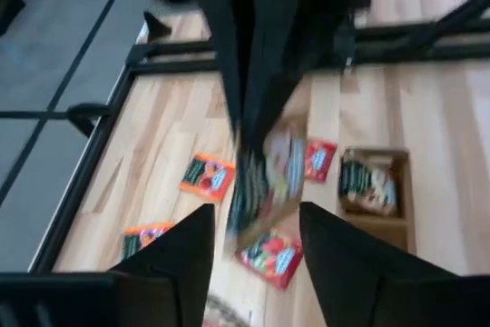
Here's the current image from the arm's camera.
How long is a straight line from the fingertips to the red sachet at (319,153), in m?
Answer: 0.332
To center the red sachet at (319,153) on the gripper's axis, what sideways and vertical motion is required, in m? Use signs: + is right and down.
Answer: [0.114, 0.070]
